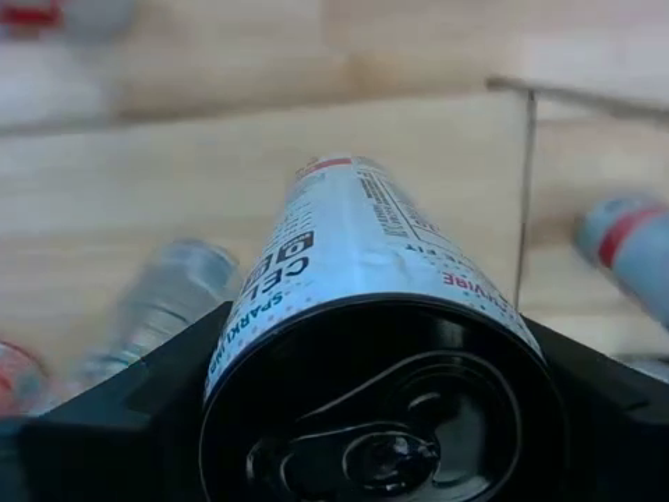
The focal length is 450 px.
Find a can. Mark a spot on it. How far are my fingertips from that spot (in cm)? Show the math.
Where the fingertips would meet: at (366, 328), depth ≈ 10.9 cm
Can: at (382, 399), depth ≈ 7.0 cm
Ahead = object depth − fingertip depth = 7.0 − 10.9 = -3.9 cm
Right of the fingertips ≈ -0.1 cm
Down from the fingertips ≈ 0.4 cm
Distance = √(ahead² + right² + down²) = √((-3.9)² + (-0.1)² + 0.4²) = 3.9 cm
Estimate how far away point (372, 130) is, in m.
0.238
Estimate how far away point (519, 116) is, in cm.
23.3
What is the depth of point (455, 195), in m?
0.252
